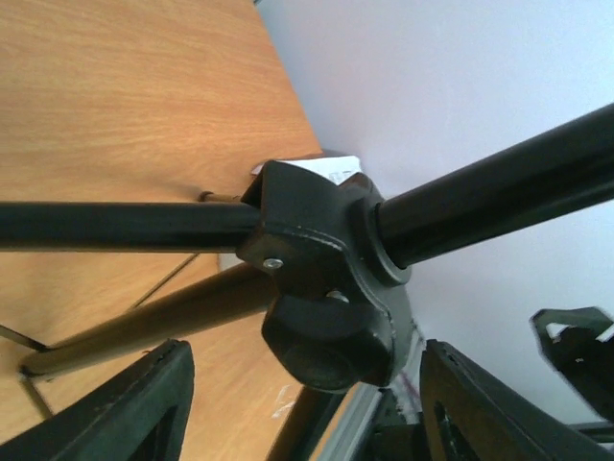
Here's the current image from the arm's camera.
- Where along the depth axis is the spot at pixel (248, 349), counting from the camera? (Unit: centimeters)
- 39.2 cm
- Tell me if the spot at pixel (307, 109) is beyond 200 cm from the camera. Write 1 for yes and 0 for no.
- 0
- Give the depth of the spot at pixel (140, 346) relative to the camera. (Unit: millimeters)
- 162 mm
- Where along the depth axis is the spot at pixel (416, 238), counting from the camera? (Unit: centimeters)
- 9.1 cm
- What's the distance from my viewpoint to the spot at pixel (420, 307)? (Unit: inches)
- 29.3 in
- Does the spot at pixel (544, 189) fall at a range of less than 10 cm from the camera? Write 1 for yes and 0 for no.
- 1
